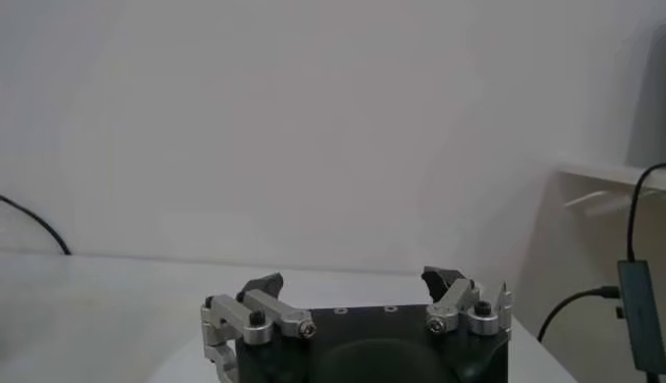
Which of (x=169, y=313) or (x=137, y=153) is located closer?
(x=169, y=313)

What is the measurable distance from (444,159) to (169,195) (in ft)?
1.553

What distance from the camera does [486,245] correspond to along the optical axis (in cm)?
60.9

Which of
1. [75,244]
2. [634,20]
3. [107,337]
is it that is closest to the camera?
[107,337]

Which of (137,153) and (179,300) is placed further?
(137,153)

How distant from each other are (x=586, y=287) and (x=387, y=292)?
372 mm

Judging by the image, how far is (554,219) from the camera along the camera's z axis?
0.598 meters

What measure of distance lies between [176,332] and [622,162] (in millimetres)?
735

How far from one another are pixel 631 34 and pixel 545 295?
450mm

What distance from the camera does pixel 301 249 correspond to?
0.610m

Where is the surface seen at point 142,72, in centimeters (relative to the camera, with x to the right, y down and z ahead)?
(-31.0, -20.1, 54.3)

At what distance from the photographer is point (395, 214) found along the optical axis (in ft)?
1.956

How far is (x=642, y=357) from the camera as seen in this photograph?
38.4cm

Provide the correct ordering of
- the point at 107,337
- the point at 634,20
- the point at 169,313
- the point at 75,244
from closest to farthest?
the point at 107,337
the point at 169,313
the point at 634,20
the point at 75,244

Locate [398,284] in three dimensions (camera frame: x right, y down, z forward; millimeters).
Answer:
(104, 145, 574)

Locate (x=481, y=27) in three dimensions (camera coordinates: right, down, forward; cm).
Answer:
(22.6, -26.6, 53.0)

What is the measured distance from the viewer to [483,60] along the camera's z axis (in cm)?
54.1

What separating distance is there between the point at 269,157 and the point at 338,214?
0.502 feet

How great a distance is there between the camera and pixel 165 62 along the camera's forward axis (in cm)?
54.0

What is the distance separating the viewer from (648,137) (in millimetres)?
571

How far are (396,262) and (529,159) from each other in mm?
286

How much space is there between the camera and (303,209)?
0.594m
